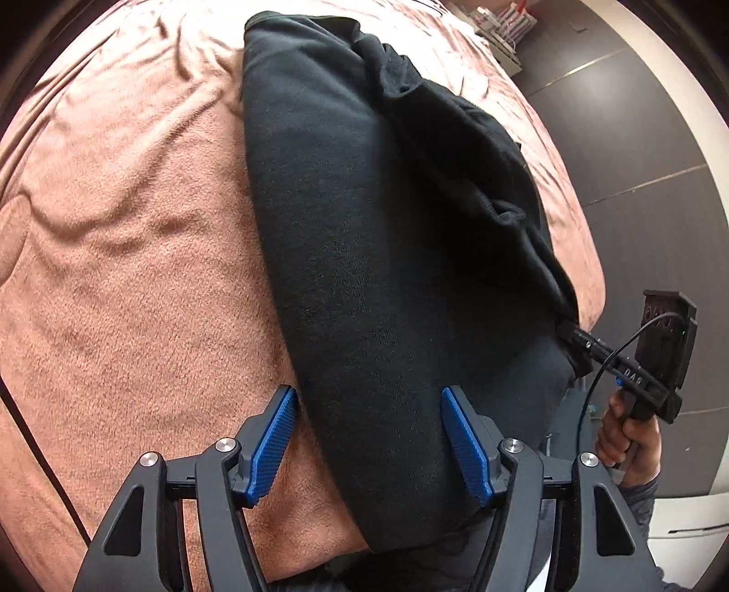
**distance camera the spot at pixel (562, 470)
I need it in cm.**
Maybe 6.0 centimeters.

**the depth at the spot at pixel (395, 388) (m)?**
0.107 meters or so.

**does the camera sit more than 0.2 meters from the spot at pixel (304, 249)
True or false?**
false

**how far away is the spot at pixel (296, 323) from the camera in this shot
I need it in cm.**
The camera is 10.2 centimeters from the spot at pixel (296, 323).

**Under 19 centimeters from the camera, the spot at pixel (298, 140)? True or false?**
true

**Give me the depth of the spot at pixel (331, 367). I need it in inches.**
Roughly 4.0 inches.

